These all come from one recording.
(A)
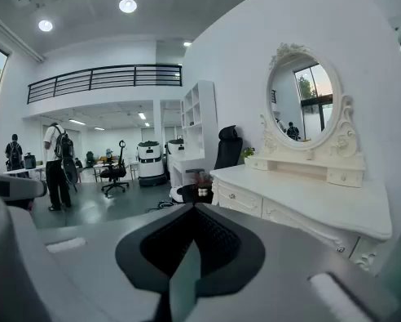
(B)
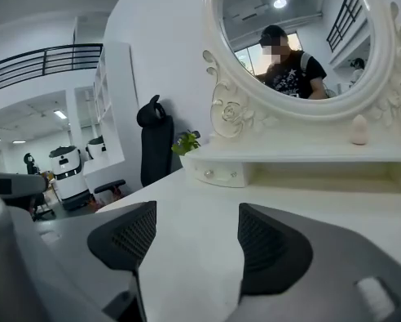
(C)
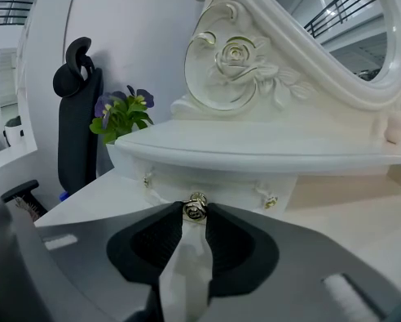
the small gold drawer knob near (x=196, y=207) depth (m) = 0.11
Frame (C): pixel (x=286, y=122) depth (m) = 0.16
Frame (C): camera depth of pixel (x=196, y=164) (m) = 0.08
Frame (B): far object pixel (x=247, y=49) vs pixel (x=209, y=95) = pixel (x=209, y=95)
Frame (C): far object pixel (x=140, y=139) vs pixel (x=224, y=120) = pixel (x=224, y=120)
